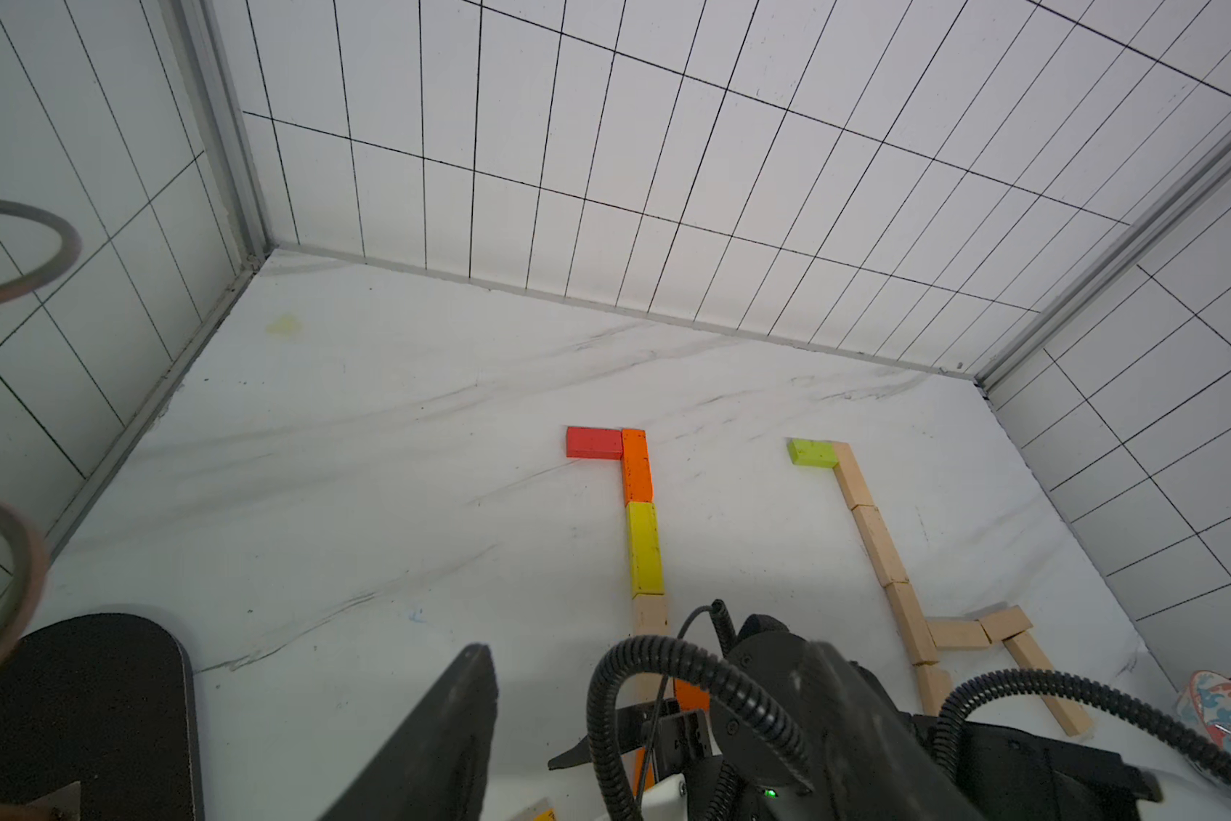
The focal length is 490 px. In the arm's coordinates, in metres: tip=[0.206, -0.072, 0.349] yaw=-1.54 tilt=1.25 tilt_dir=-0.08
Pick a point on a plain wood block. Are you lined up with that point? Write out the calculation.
Plain wood block: pixel (650, 612)
Spot straight below the gripper: below the image
Gap right in the image ≈ 0.119 m
Gap up in the image ≈ 0.135 m
Image right, in the arm's axes = (cos(yaw), sin(yaw)) = (cos(-1.54), sin(-1.54)) = (0.031, -1.000)
Image up, in the arm's axes = (-sin(yaw), cos(yaw)) = (1.000, 0.031)
Move = gap right * image right + gap up * image up = 0.119 * (0.031, -1.000) + 0.135 * (1.000, 0.031) = (0.139, -0.115) m
Target = tip + move = (0.206, -0.072) + (0.139, -0.115) = (0.345, -0.187) m
Length of the move = sqrt(0.139^2 + (-0.115)^2) = 0.180 m
Lined up (within 0.02 m)? 0.180 >= 0.02, so no
